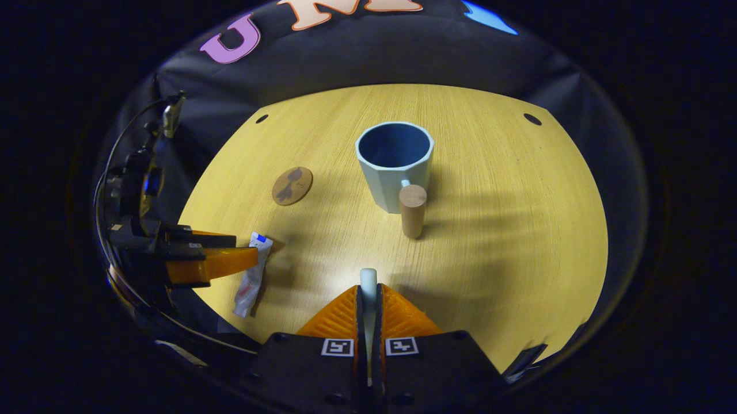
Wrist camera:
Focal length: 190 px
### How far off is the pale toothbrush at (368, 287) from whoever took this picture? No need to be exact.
13 cm.

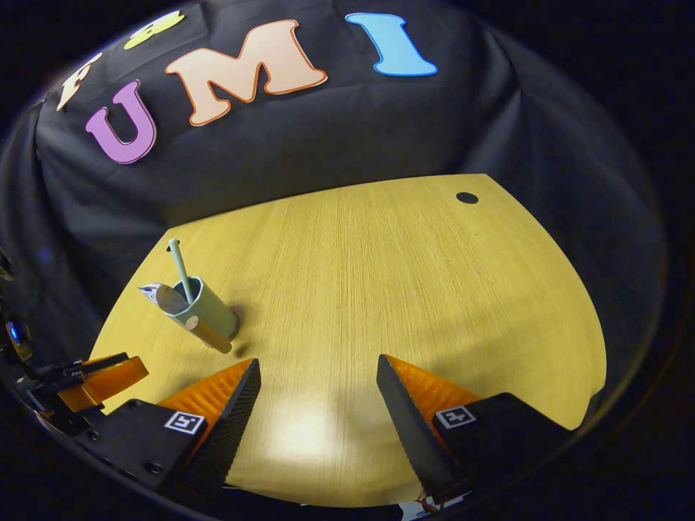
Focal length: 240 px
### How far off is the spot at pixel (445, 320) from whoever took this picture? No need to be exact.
29 cm.

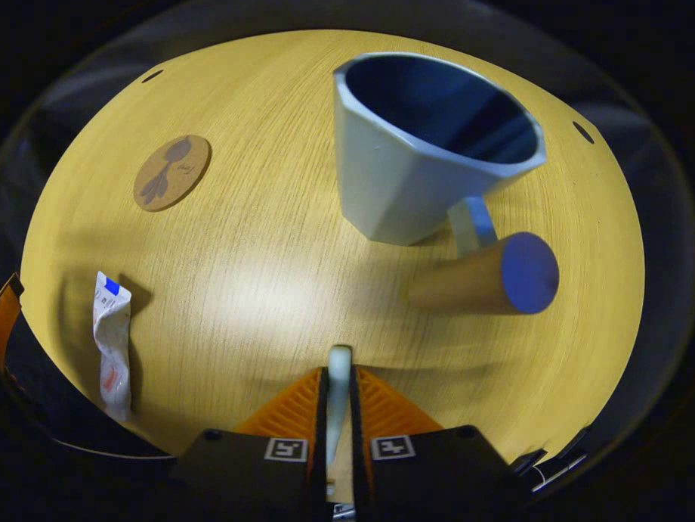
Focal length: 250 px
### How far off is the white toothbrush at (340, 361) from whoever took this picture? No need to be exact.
13 cm.

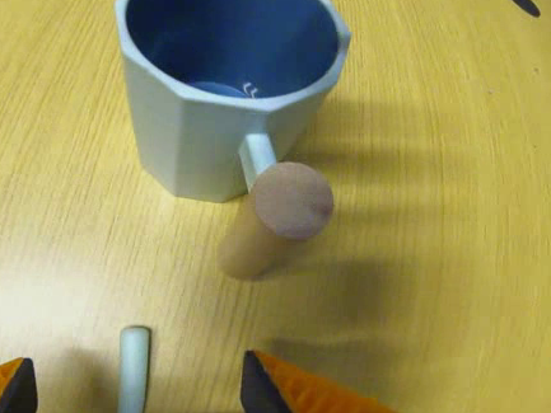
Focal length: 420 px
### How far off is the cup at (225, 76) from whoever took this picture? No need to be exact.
20 cm.

